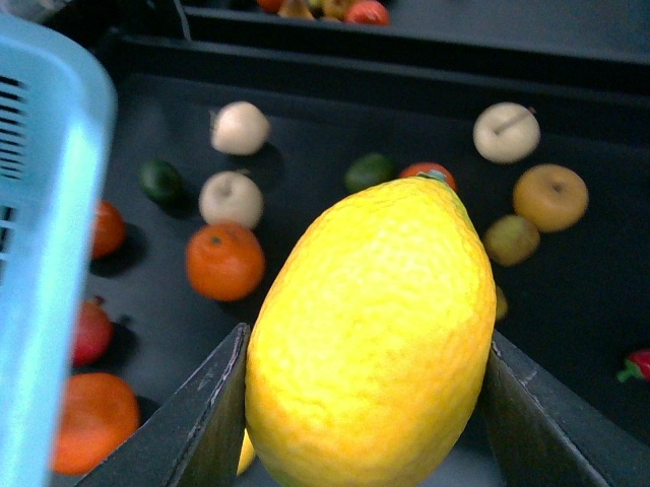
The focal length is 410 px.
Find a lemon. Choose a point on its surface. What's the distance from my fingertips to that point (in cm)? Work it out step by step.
Where the fingertips would meet: pixel (356, 339), depth: about 10.0 cm
Lemon: pixel (371, 324), depth: about 7.7 cm
Ahead = object depth - fingertip depth = 7.7 - 10.0 = -2.3 cm
Right of the fingertips: about 0.1 cm
Down from the fingertips: about -0.8 cm
Total distance = sqrt(ahead^2 + right^2 + down^2) = sqrt((-2.3)^2 + 0.1^2 + (-0.8)^2) = 2.4 cm
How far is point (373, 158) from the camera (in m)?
0.570
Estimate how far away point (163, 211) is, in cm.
60.7
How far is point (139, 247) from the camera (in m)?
0.577
